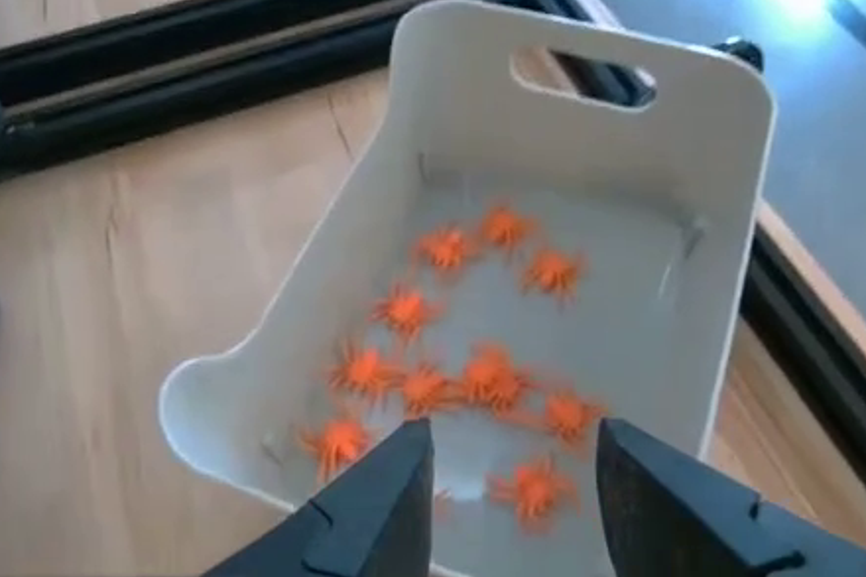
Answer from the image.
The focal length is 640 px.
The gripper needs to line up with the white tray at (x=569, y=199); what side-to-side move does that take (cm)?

Right 4 centimeters.

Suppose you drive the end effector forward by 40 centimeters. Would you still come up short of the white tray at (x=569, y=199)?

No.

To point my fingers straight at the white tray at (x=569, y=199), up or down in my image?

Up.

